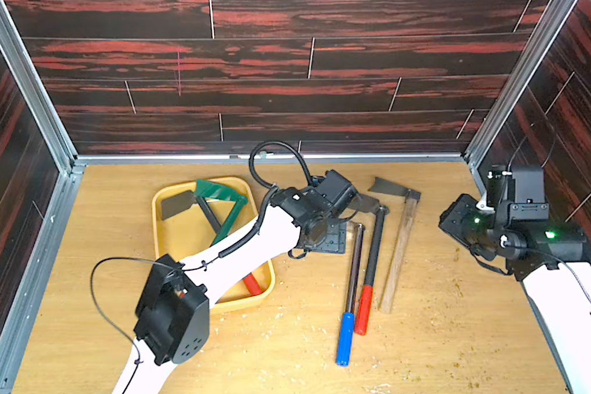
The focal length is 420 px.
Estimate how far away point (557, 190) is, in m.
0.91
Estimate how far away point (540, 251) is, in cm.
48.3
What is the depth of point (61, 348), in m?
0.89
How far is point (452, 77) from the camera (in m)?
1.05
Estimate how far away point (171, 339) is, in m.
0.55
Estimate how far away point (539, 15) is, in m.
0.93
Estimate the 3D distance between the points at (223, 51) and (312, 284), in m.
0.58
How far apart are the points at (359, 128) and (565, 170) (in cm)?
48.9
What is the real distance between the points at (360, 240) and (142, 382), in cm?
62.8
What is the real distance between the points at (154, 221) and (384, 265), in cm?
55.5
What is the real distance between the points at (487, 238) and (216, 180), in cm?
66.1
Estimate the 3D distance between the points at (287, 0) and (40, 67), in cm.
60.9
